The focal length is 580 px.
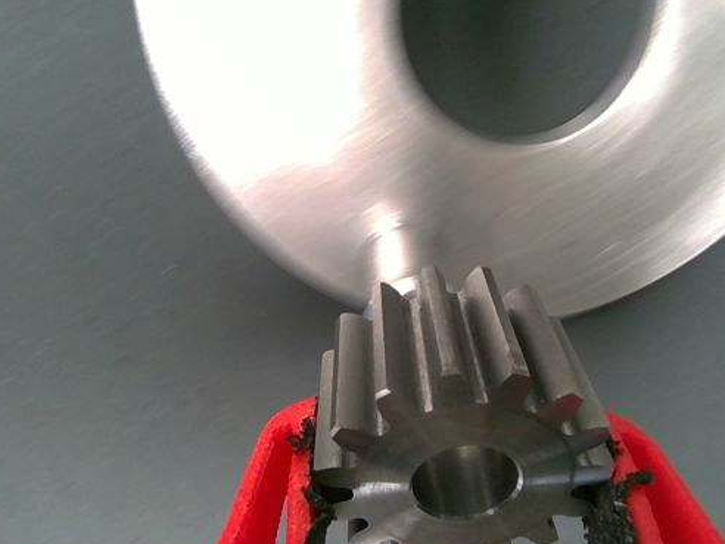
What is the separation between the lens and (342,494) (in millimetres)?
81

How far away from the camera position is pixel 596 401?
0.075 m

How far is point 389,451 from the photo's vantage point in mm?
75

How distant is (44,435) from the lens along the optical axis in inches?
6.09

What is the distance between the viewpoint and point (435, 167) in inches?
4.61

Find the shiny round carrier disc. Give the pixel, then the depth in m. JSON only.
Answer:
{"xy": [285, 118], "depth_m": 0.112}

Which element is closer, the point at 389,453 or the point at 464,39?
the point at 389,453

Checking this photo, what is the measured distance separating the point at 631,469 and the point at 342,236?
72 mm

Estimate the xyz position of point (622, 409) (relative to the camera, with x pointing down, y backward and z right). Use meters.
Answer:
(0.039, -0.159, 0.075)

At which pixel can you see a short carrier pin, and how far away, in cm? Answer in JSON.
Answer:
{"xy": [391, 238], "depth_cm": 12.1}

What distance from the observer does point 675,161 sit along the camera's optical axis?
0.118 metres

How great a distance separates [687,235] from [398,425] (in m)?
0.092

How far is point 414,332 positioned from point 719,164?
85mm

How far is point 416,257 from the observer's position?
118mm

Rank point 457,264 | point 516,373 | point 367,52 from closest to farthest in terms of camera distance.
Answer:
point 516,373, point 367,52, point 457,264

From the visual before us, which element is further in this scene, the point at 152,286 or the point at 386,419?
the point at 152,286

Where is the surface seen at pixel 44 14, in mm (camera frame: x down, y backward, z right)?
(-46, -107, -57)

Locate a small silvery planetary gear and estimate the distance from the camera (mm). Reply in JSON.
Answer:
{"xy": [456, 419], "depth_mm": 72}

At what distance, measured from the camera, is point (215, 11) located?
0.103 m

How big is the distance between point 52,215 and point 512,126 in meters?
0.099
